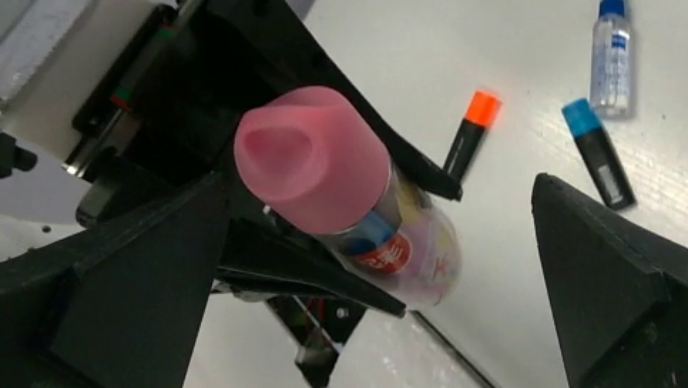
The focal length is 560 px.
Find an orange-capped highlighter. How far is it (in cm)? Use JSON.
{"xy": [477, 120], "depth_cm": 57.6}
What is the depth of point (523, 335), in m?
0.502
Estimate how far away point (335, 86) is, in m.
0.211
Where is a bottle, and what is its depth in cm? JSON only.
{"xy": [610, 66], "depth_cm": 49.5}
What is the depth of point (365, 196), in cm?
18.0
